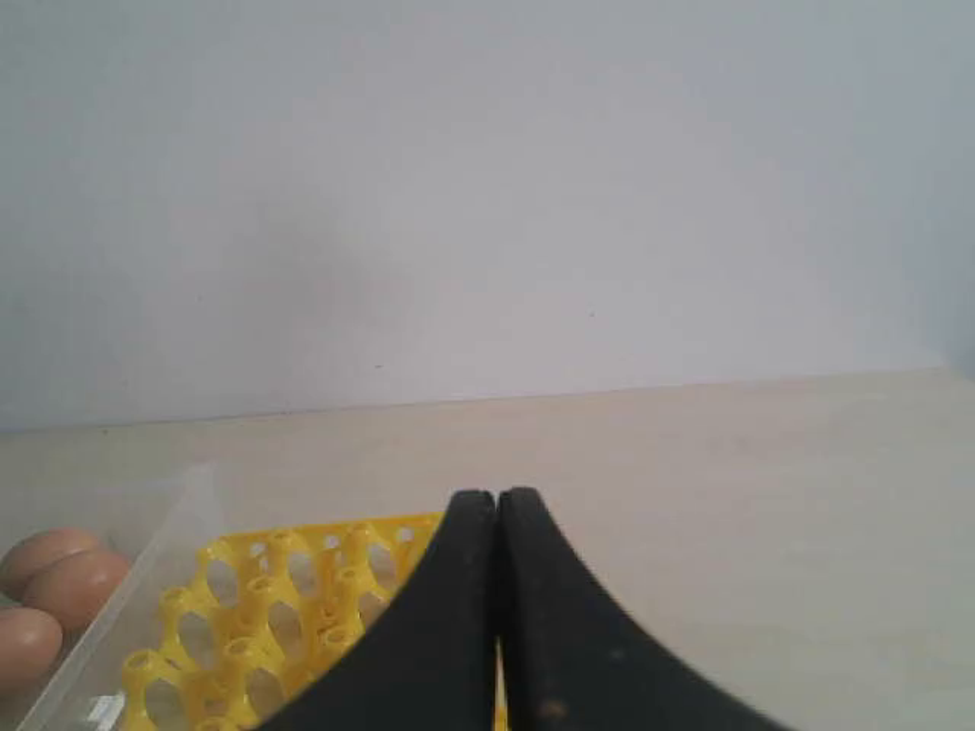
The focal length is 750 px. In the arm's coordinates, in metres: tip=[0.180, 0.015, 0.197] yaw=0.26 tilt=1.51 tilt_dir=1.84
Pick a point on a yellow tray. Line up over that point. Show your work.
Yellow tray: pixel (265, 611)
Spot straight below the gripper: below the picture
Error right in the picture: about -0.121 m
Error up in the picture: about 0.197 m
Picture right, in the arm's axes = (cos(yaw), sin(yaw)) = (cos(0.26), sin(0.26)) = (0.966, 0.257)
Picture up, in the arm's axes = (-sin(yaw), cos(yaw)) = (-0.257, 0.966)
Move = error right * picture right + error up * picture up = -0.121 * (0.966, 0.257) + 0.197 * (-0.257, 0.966) = (-0.168, 0.159) m
Target = tip + move = (0.180, 0.015) + (-0.168, 0.159) = (0.012, 0.174) m
Length of the move = sqrt((-0.168)^2 + 0.159^2) = 0.231 m
Lined up to begin with (within 0.02 m)? 0.231 >= 0.02, so no
